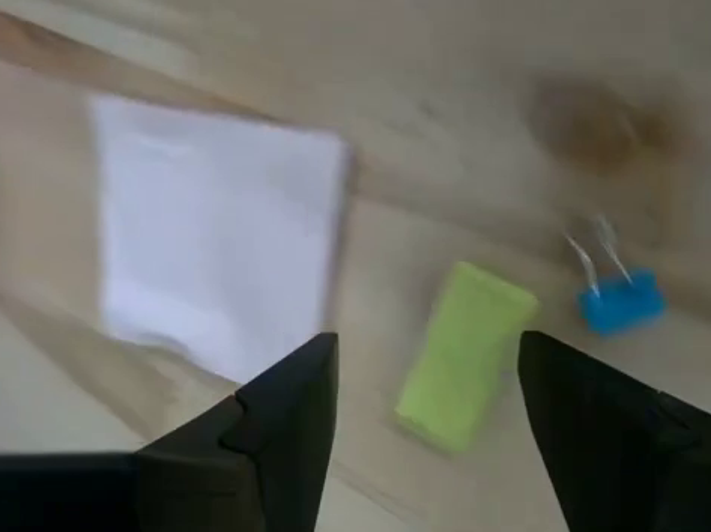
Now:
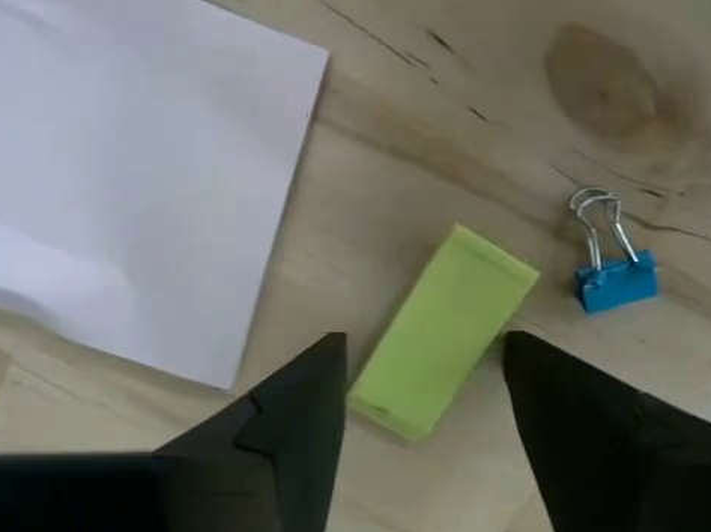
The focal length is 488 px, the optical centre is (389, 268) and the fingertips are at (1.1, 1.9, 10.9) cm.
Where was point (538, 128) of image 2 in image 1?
[527, 170]
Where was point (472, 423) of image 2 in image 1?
[505, 434]
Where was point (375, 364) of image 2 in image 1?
[410, 385]
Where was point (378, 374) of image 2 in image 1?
[414, 394]
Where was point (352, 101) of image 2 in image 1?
[377, 173]
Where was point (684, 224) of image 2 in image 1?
[682, 241]
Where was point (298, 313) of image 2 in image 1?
[354, 344]
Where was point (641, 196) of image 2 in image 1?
[635, 218]
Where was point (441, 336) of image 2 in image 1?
[461, 358]
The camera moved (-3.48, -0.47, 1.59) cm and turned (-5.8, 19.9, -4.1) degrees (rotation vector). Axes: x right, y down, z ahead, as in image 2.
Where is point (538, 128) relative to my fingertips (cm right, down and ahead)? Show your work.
Match in image 1: (527, 170)
Lens distortion: small
Without the rotation = (527, 170) rotated by (5.8, -19.9, 4.1) degrees = (363, 126)
Disparity in x = 363 - 538 = -175 px
Pixels from centre = 363 - 389 = -26 px
Depth = (focal length × move right - pixels from centre × move ahead) / disparity = (488 × (-3.48) - (-26) × 1.59) / (-175) = (-1698.24 - (-41.34)) / (-175) = -1656.9 / (-175) = 9.5 cm
Right of the camera = (x - centre x) × depth / focal length = (538 - 389) × 9.5 / 488 = 2.9 cm
Down from the camera = (y - centre y) × depth / focal length = (128 - 268) × 9.5 / 488 = -2.7 cm
Offset = (right, down, depth) - fingertips = (2.9, -2.7, 9.5) - (1.1, 1.9, 10.9) = (1.8, -4.6, -1.4) cm
Between the fingers? no
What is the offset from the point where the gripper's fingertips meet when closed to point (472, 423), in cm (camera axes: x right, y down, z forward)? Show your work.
Match in image 1: (505, 434)
Lens distortion: small
Without the rotation = (505, 434) rotated by (5.8, -19.9, 4.1) degrees = (322, 379)
Disparity in x = 322 - 472 = -150 px
Pixels from centre = 322 - 389 = -67 px
Depth = (focal length × move right - pixels from centre × move ahead) / disparity = (488 × (-3.48) - (-67) × 1.59) / (-150) = (-1698.24 - (-106.53)) / (-150) = -1591.71 / (-150) = 10.6 cm
Right of the camera = (x - centre x) × depth / focal length = (472 - 389) × 10.6 / 488 = 1.8 cm
Down from the camera = (y - centre y) × depth / focal length = (423 - 268) × 10.6 / 488 = 3.4 cm
Offset = (right, down, depth) - fingertips = (1.8, 3.4, 10.6) - (1.1, 1.9, 10.9) = (0.7, 1.5, -0.3) cm
Between the fingers? maybe
